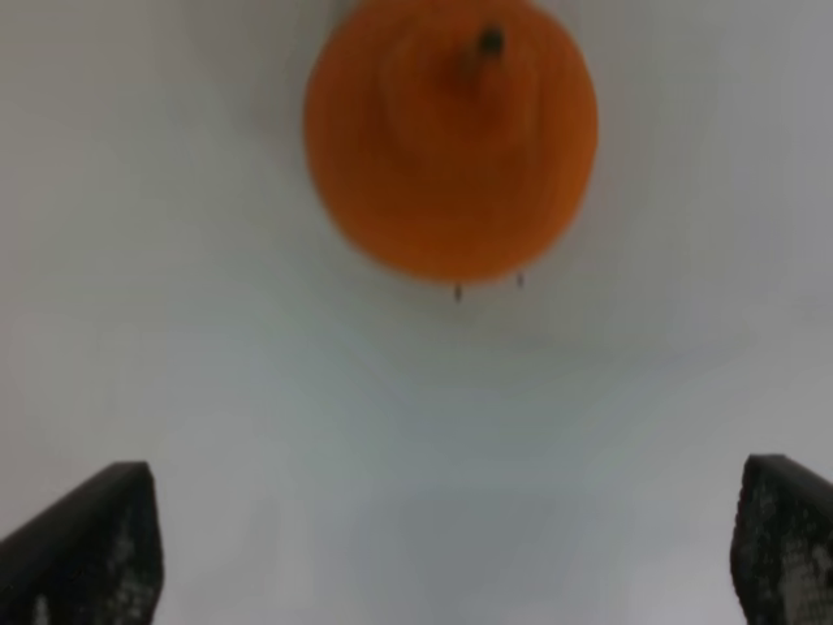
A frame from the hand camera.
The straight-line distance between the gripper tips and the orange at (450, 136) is 13.9 centimeters.
